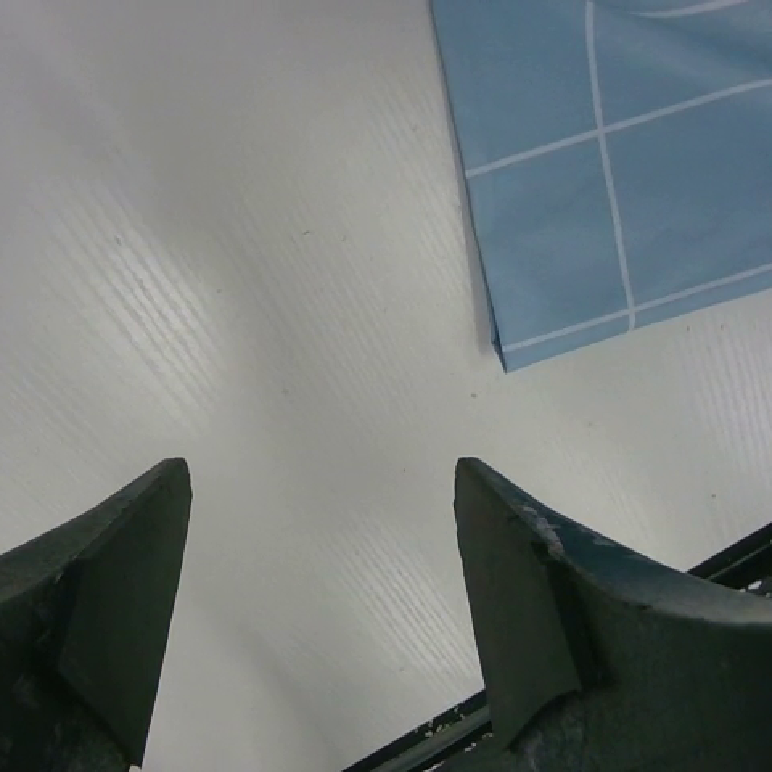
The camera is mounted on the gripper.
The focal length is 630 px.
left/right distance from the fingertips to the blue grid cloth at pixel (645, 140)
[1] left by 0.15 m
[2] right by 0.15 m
2
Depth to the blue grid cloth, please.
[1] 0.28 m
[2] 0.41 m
1
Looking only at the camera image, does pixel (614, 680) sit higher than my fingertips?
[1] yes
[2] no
2
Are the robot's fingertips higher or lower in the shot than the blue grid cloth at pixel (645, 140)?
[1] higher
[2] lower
2
